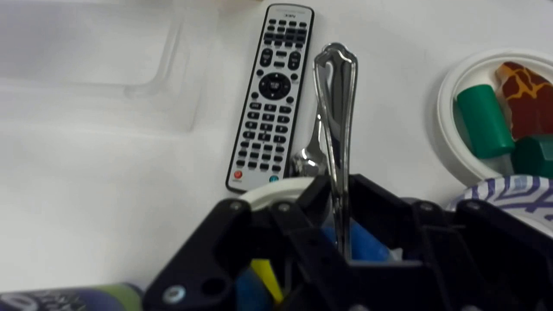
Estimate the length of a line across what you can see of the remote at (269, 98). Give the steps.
Real span ≈ 4.9 cm
Endpoints: (246, 94), (298, 104)
Span in pixels = √((298 − 246)² + (104 − 94)²) = 53 px
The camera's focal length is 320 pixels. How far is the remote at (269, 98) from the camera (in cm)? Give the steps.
Distance from the camera = focal length × real span ÷ span in pixels = 320 × 4.9 ÷ 53 = 29.6 cm
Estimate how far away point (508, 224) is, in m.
0.108
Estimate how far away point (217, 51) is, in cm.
33.3
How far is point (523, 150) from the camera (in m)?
0.263
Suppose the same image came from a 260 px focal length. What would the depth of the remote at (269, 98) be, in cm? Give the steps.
Distance from the camera = focal length × real span ÷ span in pixels = 260 × 4.9 ÷ 53 = 24.0 cm
